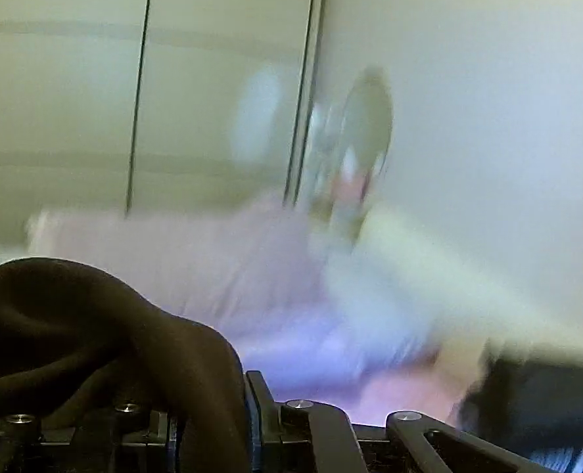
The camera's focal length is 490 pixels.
- I wonder if the spot at pixel x=221, y=190 is further away from the camera than the spot at pixel x=64, y=116. (Y/N)
- Y.
- I wonder if the spot at pixel x=277, y=447 is further away from the camera than the spot at pixel x=365, y=410. (Y/N)
- N.
- I wonder if the spot at pixel x=548, y=69 is further away from the camera than the spot at pixel x=229, y=311. (Y/N)
- Y.
- Give me the range from the camera to the spot at pixel x=380, y=333. Answer in a sentence.
- The distance between the lens and the spot at pixel x=380, y=333 is 114.2 centimetres.
